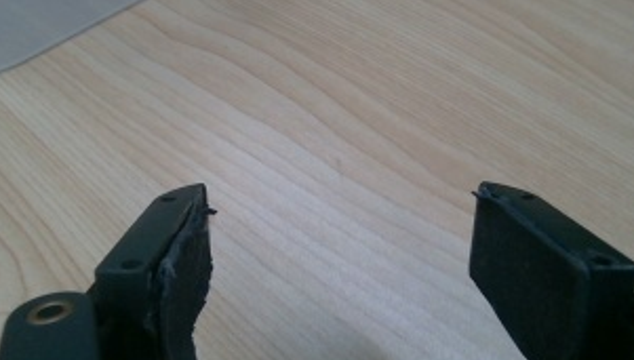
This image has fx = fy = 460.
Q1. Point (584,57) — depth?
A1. About 21.9 cm.

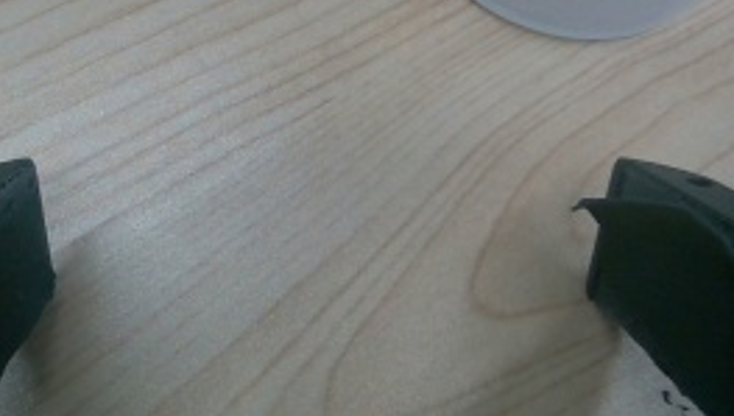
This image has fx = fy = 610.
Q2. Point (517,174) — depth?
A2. About 11.5 cm.

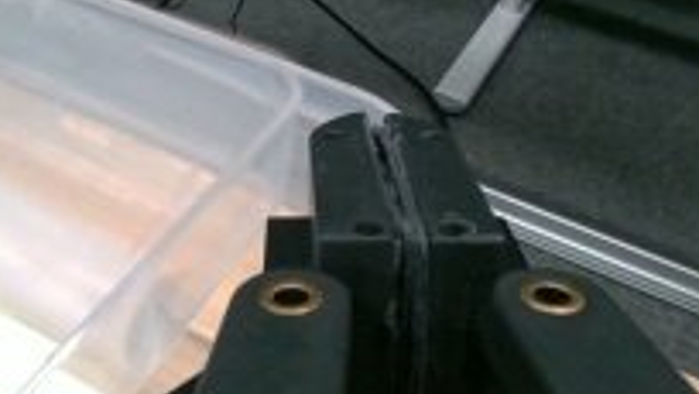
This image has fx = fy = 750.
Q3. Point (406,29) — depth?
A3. About 154.1 cm.

